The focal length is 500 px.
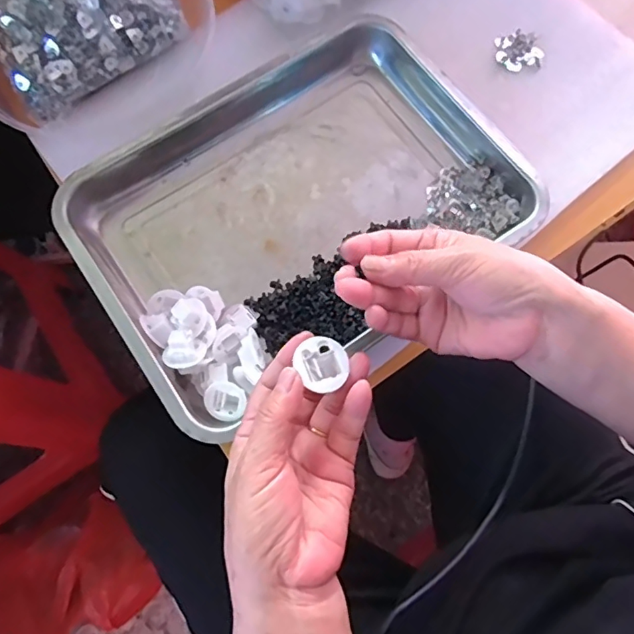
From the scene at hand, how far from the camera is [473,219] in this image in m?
0.457

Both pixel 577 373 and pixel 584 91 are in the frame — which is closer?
pixel 577 373

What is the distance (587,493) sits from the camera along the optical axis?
1.449 feet

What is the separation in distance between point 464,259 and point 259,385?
14.8cm

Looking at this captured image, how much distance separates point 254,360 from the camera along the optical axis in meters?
0.400

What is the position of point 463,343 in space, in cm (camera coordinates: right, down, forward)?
(9.3, 1.7, 31.6)

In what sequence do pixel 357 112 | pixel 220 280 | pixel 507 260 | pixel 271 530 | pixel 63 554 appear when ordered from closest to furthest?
pixel 271 530 → pixel 507 260 → pixel 220 280 → pixel 357 112 → pixel 63 554

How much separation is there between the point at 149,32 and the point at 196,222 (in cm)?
20.2

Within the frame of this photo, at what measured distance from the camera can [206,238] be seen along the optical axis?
1.514ft

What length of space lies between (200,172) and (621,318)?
37.4cm

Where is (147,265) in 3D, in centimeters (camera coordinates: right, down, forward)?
(-15.4, -4.6, 44.9)

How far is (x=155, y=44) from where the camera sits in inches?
19.70

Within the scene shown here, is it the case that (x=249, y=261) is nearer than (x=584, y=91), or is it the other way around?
(x=249, y=261)

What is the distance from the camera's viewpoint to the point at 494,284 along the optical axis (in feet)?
0.975

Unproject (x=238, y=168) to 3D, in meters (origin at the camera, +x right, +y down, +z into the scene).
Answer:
(-0.076, -0.144, 0.481)

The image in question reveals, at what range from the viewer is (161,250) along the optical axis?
0.455 meters

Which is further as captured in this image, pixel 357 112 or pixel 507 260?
pixel 357 112

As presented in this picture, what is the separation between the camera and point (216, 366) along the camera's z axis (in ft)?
1.343

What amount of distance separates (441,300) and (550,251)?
0.241 meters

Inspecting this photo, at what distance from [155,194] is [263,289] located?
0.145m

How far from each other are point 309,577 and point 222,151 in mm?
383

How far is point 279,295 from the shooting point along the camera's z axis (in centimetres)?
43.6

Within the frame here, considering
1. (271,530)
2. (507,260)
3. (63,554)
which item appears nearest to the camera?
(271,530)
